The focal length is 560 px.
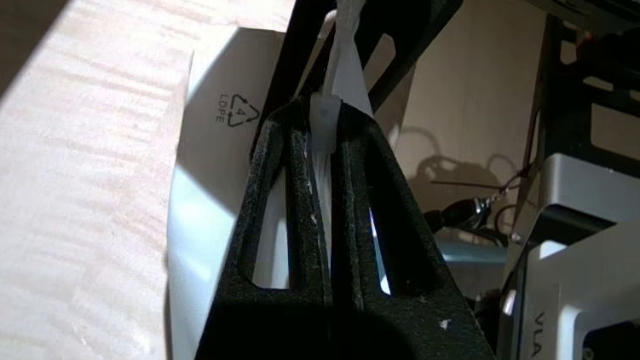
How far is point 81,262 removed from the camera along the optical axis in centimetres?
24.4

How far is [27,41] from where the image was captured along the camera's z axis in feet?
0.910

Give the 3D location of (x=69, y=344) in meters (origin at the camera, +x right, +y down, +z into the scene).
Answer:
(-0.106, 0.069, 0.230)

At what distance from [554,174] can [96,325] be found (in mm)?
403

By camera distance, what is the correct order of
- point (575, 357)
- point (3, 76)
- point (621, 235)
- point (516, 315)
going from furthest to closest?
point (516, 315) > point (575, 357) > point (621, 235) > point (3, 76)

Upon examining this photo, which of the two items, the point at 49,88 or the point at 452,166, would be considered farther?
the point at 452,166

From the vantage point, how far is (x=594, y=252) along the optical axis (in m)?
0.398

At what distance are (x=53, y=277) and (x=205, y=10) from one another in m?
0.170

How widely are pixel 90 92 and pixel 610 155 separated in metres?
0.455

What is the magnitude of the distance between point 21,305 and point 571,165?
446 millimetres

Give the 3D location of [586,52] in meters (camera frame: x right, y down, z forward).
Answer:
(0.263, -0.127, 0.563)

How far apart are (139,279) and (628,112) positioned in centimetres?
49.9

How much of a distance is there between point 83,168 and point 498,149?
1.151 meters

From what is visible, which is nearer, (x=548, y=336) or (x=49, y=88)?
(x=49, y=88)

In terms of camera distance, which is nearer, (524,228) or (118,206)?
(118,206)

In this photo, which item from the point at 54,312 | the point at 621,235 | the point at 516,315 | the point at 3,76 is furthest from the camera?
the point at 516,315

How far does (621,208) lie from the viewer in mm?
494

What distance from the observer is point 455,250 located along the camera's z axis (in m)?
0.878

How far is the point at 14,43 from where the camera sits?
275 millimetres

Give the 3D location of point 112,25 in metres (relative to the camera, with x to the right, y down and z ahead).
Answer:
(-0.116, -0.086, 0.294)

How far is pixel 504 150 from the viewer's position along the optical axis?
1.293 m

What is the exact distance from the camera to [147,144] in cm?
27.3

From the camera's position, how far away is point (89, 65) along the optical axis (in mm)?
282
